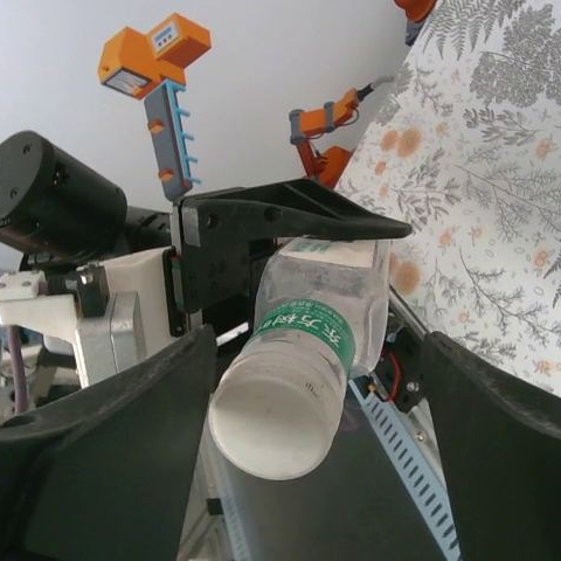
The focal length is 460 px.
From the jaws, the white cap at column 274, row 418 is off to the left as seen in the photo.
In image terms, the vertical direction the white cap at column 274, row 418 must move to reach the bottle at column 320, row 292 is up.
